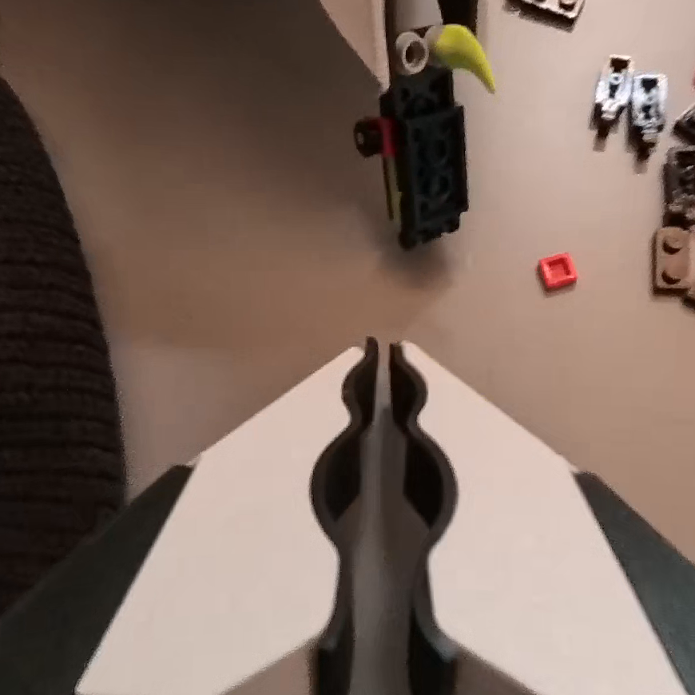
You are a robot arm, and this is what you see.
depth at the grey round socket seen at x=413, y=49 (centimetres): 13.8
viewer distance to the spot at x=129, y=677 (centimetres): 6.5
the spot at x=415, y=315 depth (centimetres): 17.0
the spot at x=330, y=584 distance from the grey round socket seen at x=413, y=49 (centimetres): 11.1
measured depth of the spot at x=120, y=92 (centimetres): 20.7
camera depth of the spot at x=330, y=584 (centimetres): 7.4
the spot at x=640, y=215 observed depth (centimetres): 16.7
